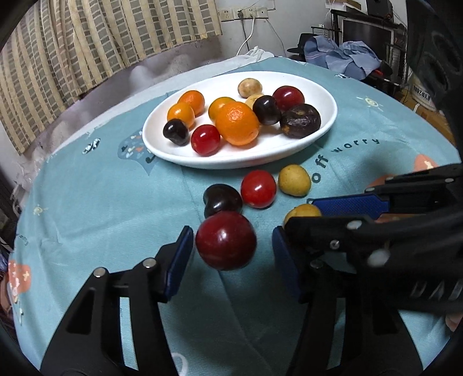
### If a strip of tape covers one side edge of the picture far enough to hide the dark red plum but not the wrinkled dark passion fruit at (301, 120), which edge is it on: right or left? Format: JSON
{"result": "left"}

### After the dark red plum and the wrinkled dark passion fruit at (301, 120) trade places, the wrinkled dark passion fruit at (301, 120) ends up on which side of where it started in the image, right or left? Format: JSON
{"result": "left"}

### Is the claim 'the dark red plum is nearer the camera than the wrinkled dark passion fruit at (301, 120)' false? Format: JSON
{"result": "no"}

